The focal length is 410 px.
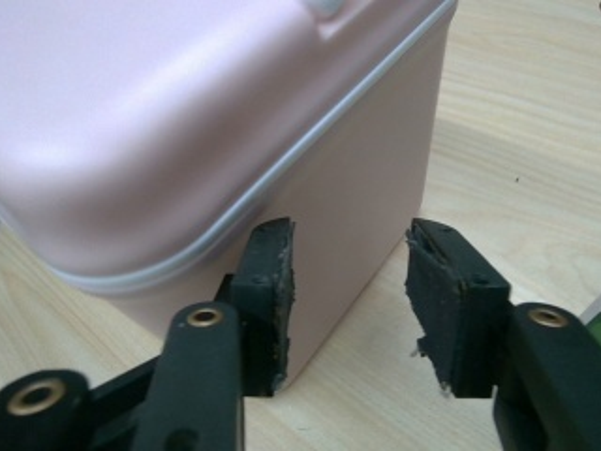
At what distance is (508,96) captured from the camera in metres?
0.282

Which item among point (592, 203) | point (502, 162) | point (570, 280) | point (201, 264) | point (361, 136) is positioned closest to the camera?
point (201, 264)

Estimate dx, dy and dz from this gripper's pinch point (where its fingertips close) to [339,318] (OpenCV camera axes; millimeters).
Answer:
(7, 38, 90)

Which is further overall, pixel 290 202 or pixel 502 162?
pixel 502 162

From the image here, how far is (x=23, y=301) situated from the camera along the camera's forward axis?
0.245 meters

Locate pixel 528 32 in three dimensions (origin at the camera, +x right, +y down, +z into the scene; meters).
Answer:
(0.185, -0.156, 0.322)

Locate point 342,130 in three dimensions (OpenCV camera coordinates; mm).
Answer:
(11, -24, 103)

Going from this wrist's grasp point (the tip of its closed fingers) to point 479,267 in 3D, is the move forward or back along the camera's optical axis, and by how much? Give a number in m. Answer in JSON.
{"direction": "back", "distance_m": 0.035}

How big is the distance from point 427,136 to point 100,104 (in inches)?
5.61

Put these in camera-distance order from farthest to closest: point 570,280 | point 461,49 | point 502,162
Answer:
1. point 461,49
2. point 502,162
3. point 570,280

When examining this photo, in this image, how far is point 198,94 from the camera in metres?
0.087

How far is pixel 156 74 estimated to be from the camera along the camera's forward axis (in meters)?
0.092

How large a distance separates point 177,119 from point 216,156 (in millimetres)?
16

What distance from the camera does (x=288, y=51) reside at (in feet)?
0.268

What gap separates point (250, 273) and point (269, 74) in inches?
1.54

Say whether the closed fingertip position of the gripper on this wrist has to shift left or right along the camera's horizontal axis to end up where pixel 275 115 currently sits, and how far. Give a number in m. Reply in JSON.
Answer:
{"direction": "left", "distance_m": 0.018}

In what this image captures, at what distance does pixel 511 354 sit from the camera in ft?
0.219

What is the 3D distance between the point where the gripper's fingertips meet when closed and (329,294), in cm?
7.0

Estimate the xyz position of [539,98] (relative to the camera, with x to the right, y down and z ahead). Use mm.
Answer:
(167, -88, 277)

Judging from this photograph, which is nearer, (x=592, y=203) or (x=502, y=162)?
(x=592, y=203)

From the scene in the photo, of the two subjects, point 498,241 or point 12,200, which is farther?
point 498,241

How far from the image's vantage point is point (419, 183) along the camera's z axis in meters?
0.207

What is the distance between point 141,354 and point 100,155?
0.159 metres

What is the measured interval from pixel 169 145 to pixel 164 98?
1.0 centimetres

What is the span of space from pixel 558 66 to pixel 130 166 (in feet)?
1.065

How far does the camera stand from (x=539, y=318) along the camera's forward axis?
6.7cm

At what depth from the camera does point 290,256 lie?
0.089m
